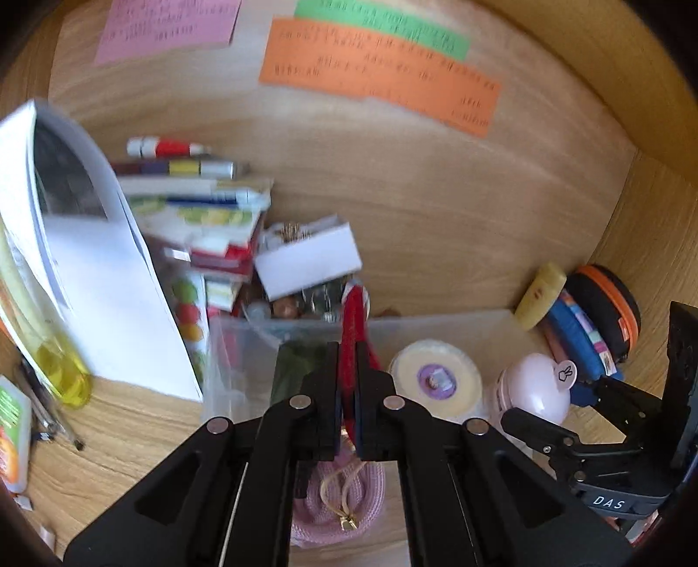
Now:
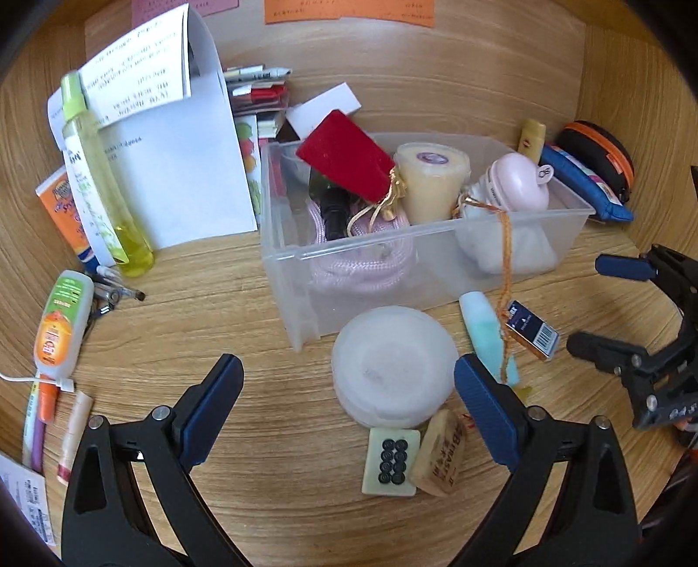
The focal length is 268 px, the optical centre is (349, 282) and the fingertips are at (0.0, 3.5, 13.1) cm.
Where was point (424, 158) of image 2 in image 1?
[427, 382]
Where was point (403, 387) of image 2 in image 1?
out of view
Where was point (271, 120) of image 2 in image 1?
[226, 284]
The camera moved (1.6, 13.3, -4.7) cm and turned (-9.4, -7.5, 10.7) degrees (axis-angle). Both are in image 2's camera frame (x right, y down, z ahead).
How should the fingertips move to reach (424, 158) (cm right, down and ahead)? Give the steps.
Match in image 1: (427, 382)
Lens distortion: too large to triangulate
Estimated depth ≈ 20.5 cm
Right of the camera ≈ 6.4 cm
Down from the camera ≈ -10.5 cm
Offset = (right, down, depth) − fingertips = (6.4, -10.5, 20.5) − (0.0, 3.5, 13.1) = (6.4, -14.0, 7.4) cm
If I closed now, would that point be between the fingertips? no
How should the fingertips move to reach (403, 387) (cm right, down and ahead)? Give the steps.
Match in image 1: out of view, so can't triangulate
Estimated depth ≈ 11.4 cm
Right of the camera ≈ 2.5 cm
Down from the camera ≈ 4.8 cm
Offset = (right, down, depth) − fingertips = (2.5, 4.8, 11.4) − (0.0, 3.5, 13.1) = (2.5, 1.3, -1.7) cm
If I closed now, would that point be between the fingertips? maybe
